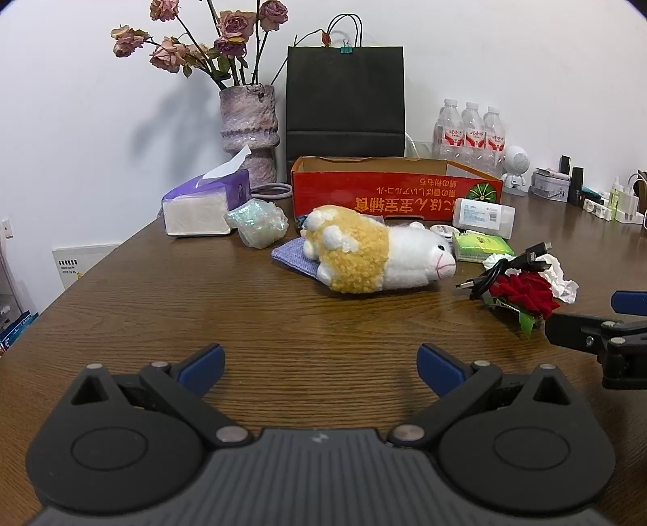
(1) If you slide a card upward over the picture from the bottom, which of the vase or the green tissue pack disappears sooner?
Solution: the green tissue pack
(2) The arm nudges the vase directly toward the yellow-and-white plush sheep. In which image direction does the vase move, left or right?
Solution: right
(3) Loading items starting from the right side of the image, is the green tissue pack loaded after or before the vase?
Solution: before
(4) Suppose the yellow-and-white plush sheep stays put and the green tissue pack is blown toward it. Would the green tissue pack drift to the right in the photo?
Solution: no
